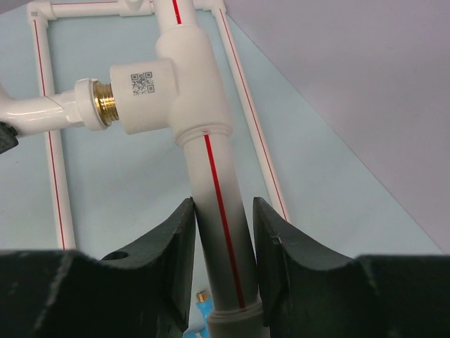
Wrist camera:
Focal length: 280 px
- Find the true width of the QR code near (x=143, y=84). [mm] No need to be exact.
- 11 mm.
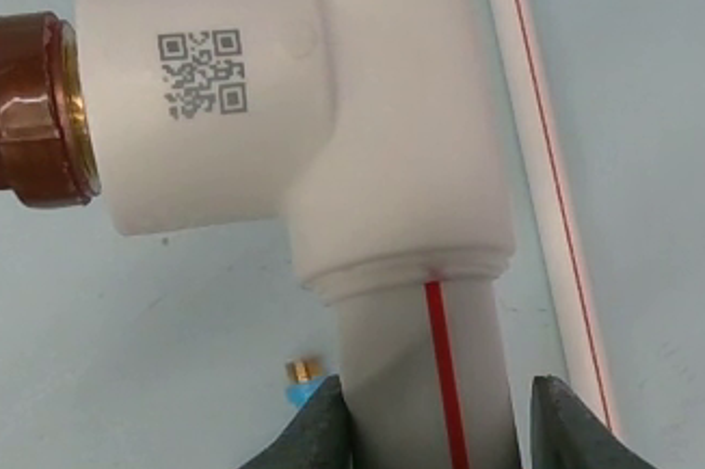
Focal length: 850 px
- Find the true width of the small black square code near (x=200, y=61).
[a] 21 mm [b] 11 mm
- b
